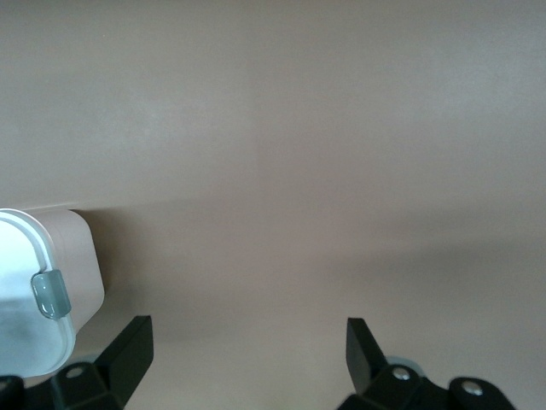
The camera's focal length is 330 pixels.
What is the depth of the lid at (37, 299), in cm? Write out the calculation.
Physical size ≈ 21.4 cm
Opposite edges: (37, 221), (37, 375)
Size in pixels = 375 - 221 = 154 px
Distance = focal length × physical size / size in pixels = 330 × 21.4 / 154 = 45.9 cm
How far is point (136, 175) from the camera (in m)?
0.560
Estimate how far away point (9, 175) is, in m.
0.566
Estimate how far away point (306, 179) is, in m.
0.552
